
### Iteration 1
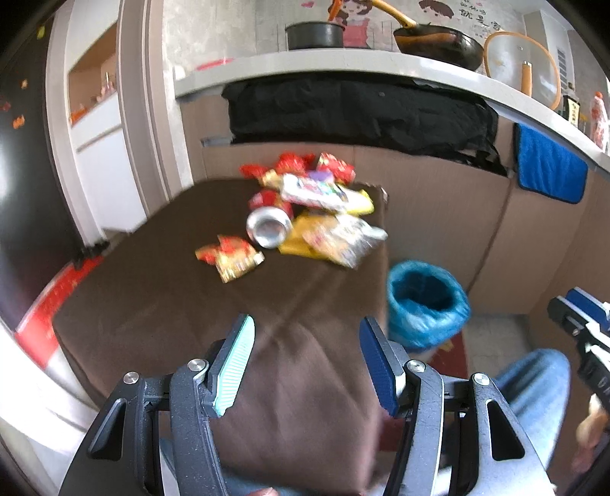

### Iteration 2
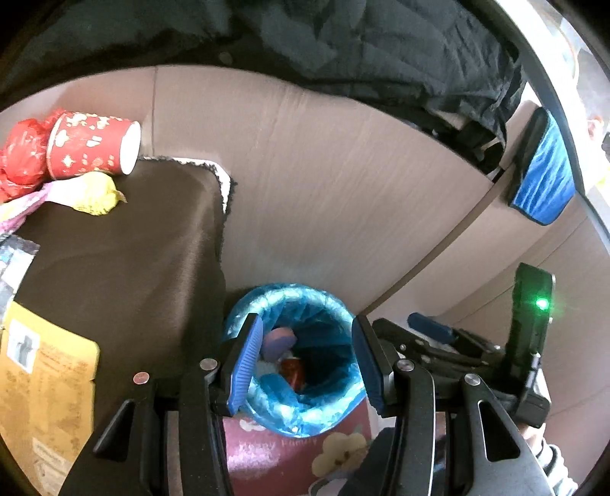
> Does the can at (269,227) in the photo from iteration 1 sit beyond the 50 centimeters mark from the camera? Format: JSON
{"estimate": false}
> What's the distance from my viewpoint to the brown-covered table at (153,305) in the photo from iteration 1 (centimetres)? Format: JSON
{"estimate_cm": 25.2}
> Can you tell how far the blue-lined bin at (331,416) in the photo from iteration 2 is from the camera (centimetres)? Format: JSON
{"estimate_cm": 28.8}
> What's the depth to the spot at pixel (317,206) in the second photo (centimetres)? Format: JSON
{"estimate_cm": 27.3}
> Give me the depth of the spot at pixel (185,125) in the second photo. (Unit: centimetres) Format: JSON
{"estimate_cm": 16.9}
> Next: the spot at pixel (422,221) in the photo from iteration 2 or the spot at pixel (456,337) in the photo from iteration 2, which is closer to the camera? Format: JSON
{"estimate": "spot at pixel (456,337) in the photo from iteration 2"}
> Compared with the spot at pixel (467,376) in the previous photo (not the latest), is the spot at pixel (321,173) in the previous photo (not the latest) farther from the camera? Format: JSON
{"estimate": false}
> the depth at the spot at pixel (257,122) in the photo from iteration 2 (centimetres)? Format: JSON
{"estimate_cm": 18.1}
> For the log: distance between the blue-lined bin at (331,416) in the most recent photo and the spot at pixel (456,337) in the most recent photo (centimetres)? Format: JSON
{"estimate_cm": 21.5}
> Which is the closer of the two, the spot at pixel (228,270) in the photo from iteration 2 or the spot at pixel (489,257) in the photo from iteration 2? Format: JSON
{"estimate": "spot at pixel (228,270) in the photo from iteration 2"}
